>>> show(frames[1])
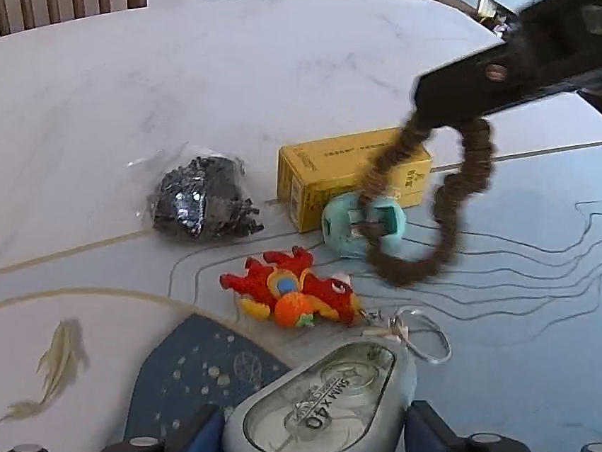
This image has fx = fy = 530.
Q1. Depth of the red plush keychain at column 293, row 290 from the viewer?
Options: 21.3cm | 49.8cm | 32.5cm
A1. 21.3cm

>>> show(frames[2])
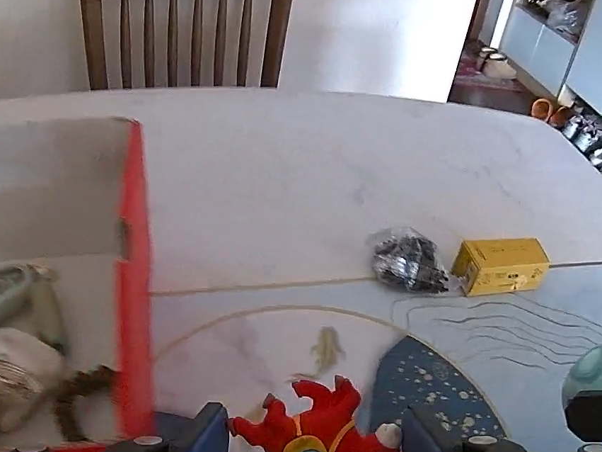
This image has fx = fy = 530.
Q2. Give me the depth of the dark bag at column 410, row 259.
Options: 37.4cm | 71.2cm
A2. 37.4cm

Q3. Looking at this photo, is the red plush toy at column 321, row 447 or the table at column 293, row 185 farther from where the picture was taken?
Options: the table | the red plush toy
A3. the table

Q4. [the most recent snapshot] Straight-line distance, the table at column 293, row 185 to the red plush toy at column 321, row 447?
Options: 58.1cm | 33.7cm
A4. 33.7cm

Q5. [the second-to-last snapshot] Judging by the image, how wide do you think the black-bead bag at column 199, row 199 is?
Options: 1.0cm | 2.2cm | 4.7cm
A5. 4.7cm

